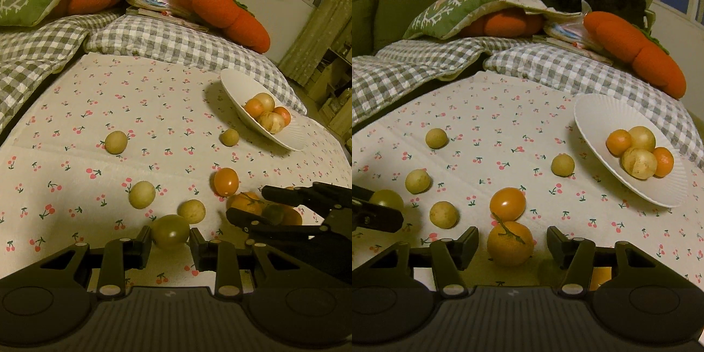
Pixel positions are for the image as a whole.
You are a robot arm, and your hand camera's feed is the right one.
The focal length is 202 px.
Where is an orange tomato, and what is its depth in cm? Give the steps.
Pixel: (508, 203)
Opposite edges: (498, 217), (519, 189)
Apparent size = √((519 − 498)² + (217 − 189)²) = 35 px
Actual size ≈ 3.3 cm
Depth = focal length × actual size ÷ apparent size = 202 × 3.3 ÷ 35 = 19.0 cm
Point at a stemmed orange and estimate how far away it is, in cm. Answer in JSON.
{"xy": [510, 242], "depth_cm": 15.1}
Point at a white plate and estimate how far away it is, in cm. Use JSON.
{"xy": [598, 127], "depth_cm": 27.2}
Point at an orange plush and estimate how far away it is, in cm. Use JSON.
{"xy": [636, 48], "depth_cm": 34.0}
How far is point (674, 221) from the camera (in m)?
0.212
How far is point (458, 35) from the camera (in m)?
0.485
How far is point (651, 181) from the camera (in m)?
0.236
